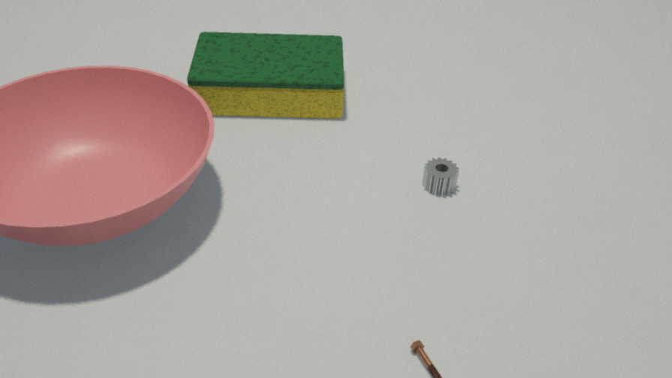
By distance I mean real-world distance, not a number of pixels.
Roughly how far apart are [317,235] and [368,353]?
0.09 metres

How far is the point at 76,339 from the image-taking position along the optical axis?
364mm

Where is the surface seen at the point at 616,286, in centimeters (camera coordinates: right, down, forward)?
(16.4, 5.7, 40.9)

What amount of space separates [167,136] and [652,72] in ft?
1.36

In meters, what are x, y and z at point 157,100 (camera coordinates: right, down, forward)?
(-0.122, -0.060, 0.476)

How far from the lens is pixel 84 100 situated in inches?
18.92

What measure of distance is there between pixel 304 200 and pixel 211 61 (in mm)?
144

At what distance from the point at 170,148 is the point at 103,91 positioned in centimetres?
6.6

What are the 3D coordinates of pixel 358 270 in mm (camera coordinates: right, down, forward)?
(13, 48, 410)

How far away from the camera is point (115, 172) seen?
1.520 ft

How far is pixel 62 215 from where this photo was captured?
430 mm

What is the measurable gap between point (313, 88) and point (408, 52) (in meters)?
0.14

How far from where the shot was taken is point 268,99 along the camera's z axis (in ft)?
1.69

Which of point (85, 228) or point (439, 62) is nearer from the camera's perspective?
point (85, 228)

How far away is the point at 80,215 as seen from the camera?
430 millimetres

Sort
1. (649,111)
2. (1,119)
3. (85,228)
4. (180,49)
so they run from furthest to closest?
(180,49)
(649,111)
(1,119)
(85,228)

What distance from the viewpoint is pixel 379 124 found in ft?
1.73

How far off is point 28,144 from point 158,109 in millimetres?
87

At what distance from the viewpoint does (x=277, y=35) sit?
0.56 metres

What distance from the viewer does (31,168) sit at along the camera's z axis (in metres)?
0.46

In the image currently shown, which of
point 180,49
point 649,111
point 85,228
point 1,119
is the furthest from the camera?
point 180,49

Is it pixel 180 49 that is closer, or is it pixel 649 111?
pixel 649 111

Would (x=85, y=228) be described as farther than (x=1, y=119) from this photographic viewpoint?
No
